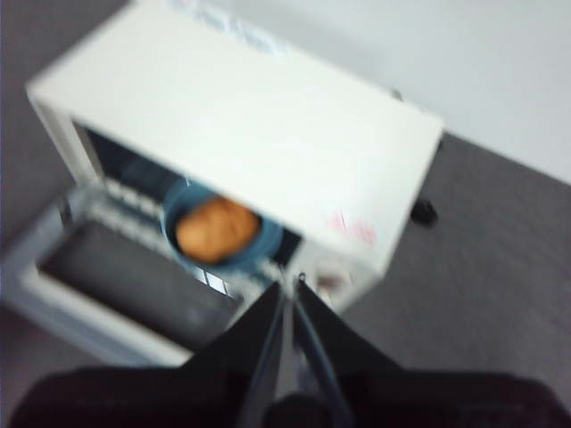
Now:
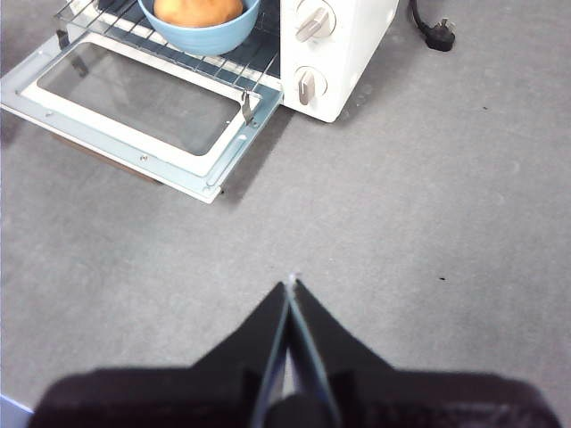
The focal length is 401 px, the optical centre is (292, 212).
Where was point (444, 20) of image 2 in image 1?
[429, 200]
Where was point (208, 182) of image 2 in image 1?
hidden
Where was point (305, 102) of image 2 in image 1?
hidden
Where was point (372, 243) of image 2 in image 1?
out of view
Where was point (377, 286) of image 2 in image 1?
out of view
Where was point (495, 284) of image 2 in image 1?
out of view
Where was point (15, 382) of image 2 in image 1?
out of view
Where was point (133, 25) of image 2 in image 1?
[142, 205]
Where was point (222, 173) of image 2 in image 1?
hidden
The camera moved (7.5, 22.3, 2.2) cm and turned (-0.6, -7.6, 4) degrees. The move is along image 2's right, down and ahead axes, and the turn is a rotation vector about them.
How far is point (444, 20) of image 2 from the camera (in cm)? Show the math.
Same point in image 1: (429, 200)
Lens distortion: small
Corrected for the turn = (429, 200) rotated by (0.6, 7.6, -4) degrees = (490, 183)
Parallax in y = 183 - 20 = 163 px
Pixels from centre = 183 - 212 = -29 px
Depth = (focal length × move down - pixels from centre × move ahead) / parallax = (401 × 22.3 - (-29) × 2.2) / 163 = (8942.3 - (-63.8)) / 163 = 9006.1 / 163 = 55.3 cm
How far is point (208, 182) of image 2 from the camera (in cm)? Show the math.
Same point in image 1: hidden, so can't triangulate
Depth by eye ≈ 39.4 cm
